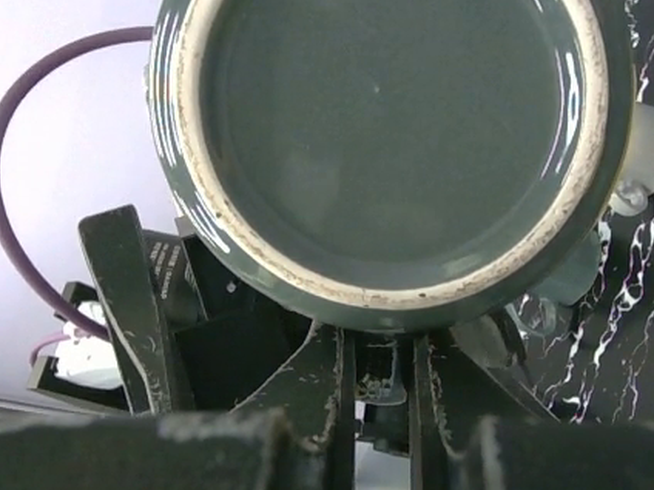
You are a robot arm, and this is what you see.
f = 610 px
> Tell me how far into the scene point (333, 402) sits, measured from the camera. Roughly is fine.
~0.08 meters
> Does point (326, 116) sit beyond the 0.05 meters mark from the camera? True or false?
true
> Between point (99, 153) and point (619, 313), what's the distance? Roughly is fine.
~0.65 meters
